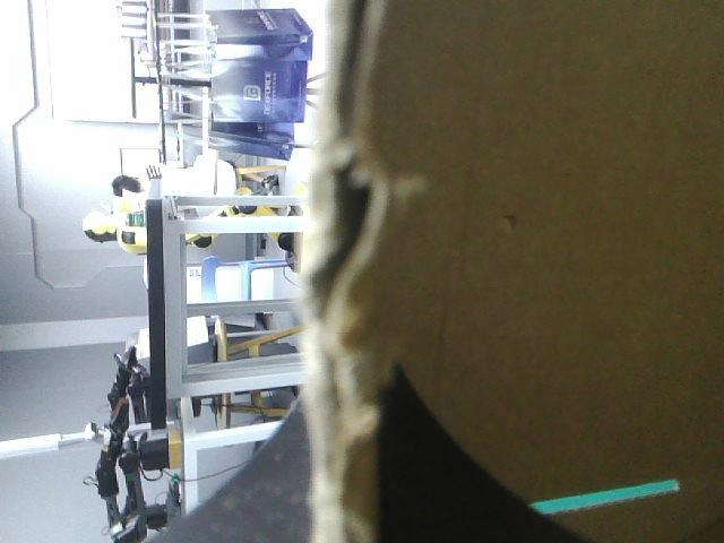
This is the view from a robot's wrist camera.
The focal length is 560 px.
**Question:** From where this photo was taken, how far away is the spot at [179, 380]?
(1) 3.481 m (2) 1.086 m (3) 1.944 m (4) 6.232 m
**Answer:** 3

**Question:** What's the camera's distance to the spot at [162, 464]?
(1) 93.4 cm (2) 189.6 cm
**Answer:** 2

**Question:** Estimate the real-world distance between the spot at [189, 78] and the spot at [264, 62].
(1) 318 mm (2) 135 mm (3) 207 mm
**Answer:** 1

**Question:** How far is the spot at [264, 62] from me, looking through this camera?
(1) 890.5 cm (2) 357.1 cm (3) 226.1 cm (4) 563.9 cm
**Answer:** 3

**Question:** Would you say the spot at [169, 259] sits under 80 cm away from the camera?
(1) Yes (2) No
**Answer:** 2

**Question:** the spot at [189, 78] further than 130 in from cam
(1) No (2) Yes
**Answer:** 1

